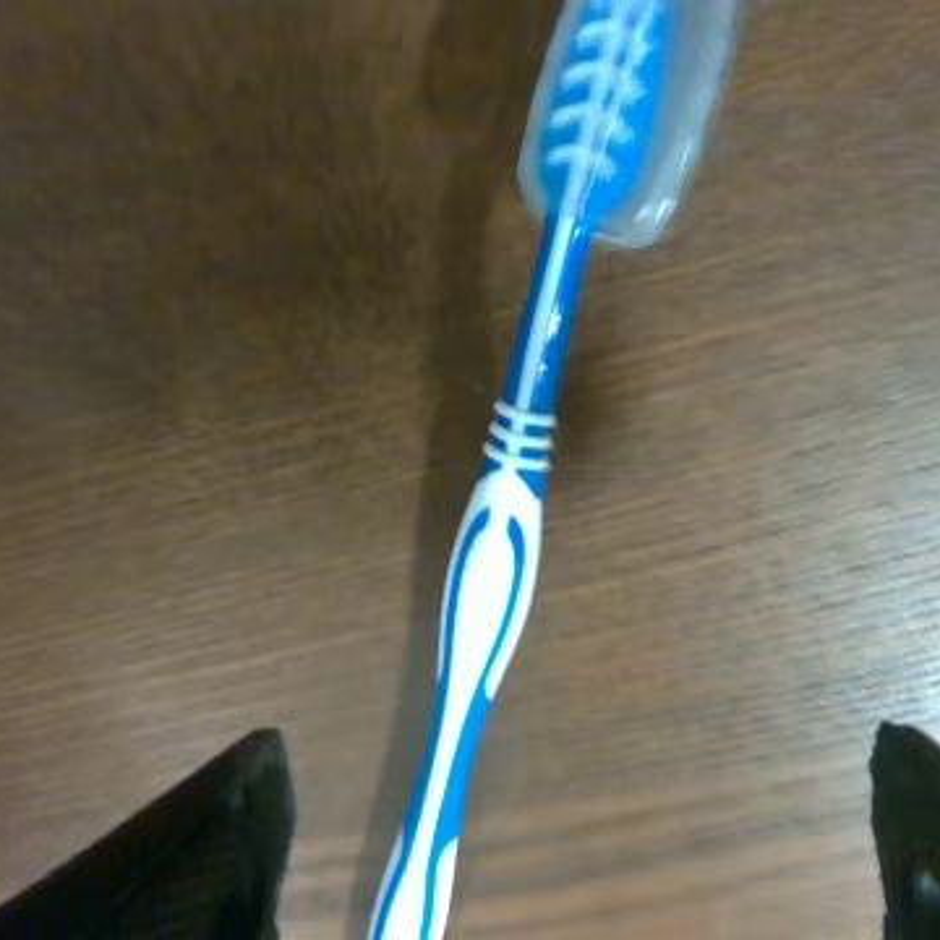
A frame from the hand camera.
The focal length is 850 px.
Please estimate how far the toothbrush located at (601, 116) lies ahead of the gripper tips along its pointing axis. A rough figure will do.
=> approximately 5cm
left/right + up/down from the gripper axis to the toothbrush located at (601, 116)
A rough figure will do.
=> 1cm to the right, 7cm up
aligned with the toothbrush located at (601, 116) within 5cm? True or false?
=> false
